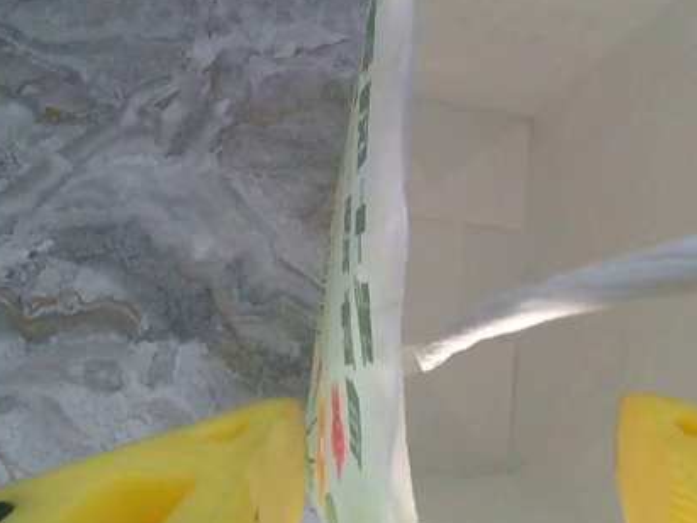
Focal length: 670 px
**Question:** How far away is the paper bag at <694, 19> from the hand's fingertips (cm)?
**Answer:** 20.1

